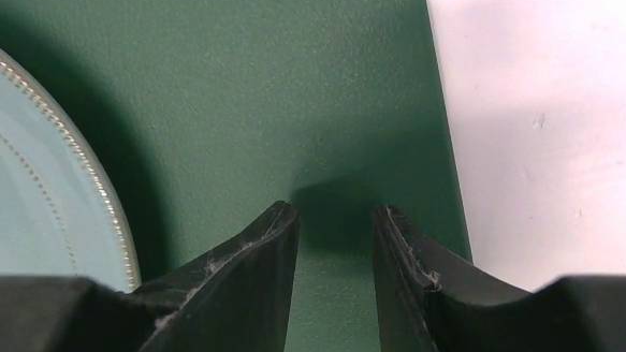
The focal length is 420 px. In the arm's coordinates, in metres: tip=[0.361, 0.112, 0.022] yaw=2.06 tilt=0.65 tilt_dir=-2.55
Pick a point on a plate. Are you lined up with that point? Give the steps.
Plate: at (62, 222)
Where the gripper would land if it went straight down: (336, 204)
Offset right in the image ≈ -0.104 m
Offset up in the image ≈ -0.008 m
Image right, in the arm's axes = (cos(yaw), sin(yaw)) = (cos(2.06), sin(2.06)) = (-0.470, 0.883)
Image up, in the arm's axes = (-sin(yaw), cos(yaw)) = (-0.883, -0.470)
Move = offset right * image right + offset up * image up = -0.104 * (-0.470, 0.883) + (-0.008) * (-0.883, -0.470) = (0.056, -0.088) m
Goal = tip + move = (0.361, 0.112) + (0.056, -0.088) = (0.417, 0.024) m
Distance to move = sqrt(0.056^2 + (-0.088)^2) = 0.104 m
Lined up (within 0.02 m)? 0.104 >= 0.02, so no
